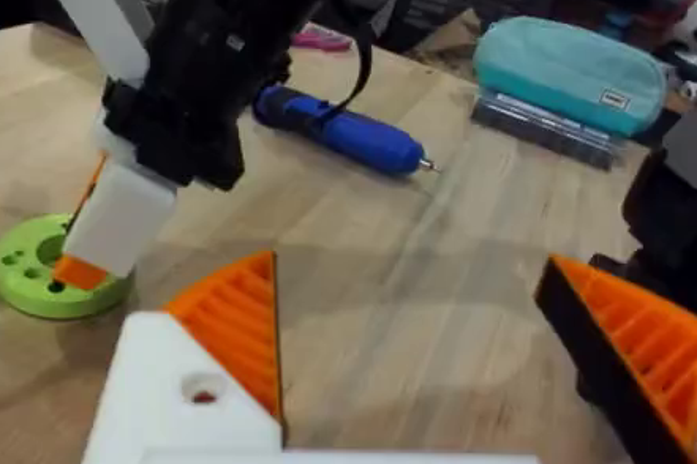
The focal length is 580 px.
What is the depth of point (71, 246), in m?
0.28
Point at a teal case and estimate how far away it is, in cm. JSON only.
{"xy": [547, 62], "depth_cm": 75.5}
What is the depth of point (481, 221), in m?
0.57
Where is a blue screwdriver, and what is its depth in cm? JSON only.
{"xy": [369, 141], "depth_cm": 58.0}
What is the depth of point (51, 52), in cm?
66.9
